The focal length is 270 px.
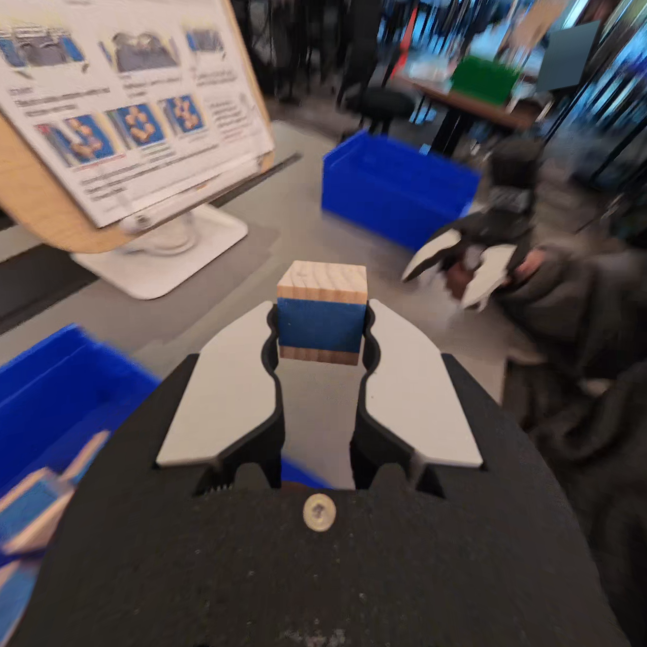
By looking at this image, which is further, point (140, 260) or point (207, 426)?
point (140, 260)

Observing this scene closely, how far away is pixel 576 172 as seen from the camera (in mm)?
2915

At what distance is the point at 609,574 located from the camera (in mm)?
303

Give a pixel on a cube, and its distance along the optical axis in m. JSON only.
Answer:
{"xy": [322, 311], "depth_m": 0.118}

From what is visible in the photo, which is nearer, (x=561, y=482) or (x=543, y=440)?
(x=561, y=482)

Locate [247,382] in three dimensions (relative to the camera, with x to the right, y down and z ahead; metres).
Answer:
(-0.023, 0.018, 0.081)

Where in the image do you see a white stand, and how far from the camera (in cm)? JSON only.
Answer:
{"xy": [164, 259], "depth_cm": 42.4}

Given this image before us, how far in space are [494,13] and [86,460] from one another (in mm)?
5717

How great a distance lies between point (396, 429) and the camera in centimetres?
6.8

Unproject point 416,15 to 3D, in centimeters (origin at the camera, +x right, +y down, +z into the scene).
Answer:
(131.5, -437.7, 386.0)

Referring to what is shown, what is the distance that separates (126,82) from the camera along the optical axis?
264 millimetres

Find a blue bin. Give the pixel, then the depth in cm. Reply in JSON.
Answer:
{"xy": [70, 388], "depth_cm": 25.2}

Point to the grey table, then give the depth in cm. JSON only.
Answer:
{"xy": [308, 217], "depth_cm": 56.2}

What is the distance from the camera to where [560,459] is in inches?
14.78

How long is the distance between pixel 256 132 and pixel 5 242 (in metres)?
0.40

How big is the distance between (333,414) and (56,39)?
42.9 cm

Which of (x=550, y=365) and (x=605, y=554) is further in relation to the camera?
(x=550, y=365)

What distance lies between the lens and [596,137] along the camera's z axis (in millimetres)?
4030

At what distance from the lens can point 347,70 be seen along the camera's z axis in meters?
1.81

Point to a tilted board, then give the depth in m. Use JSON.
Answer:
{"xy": [129, 105], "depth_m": 0.269}

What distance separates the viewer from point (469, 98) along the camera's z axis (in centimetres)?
138.0

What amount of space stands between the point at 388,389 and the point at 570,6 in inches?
216.34
